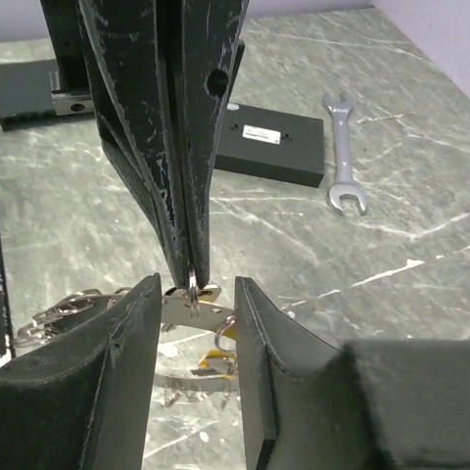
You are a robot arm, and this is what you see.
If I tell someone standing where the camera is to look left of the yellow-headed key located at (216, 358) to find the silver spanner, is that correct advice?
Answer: no
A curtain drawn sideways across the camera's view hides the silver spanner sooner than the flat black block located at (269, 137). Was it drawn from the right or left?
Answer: right
